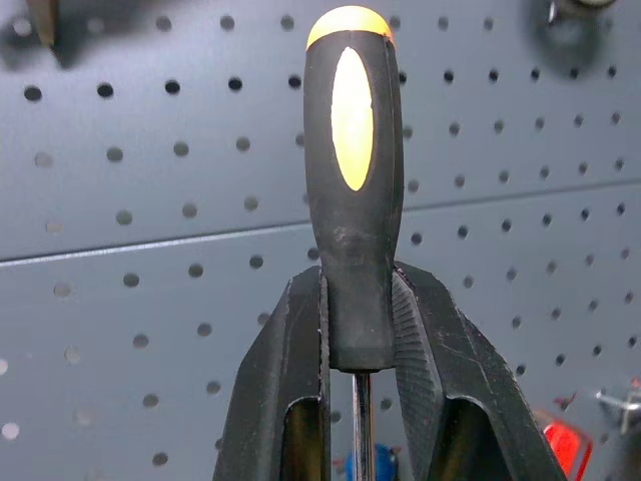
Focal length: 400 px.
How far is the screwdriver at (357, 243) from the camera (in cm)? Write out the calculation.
Actual size ~ 1.9 cm
Opposite edges: (317, 245), (396, 242)
Size in the image = sqrt((396 - 317)**2 + (245 - 242)**2) = 79 px
Depth = focal length * actual size / size in the image = 400 * 1.9 / 79 = 9.6 cm
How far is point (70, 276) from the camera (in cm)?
16.0
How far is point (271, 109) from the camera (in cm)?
17.4
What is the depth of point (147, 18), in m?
0.162
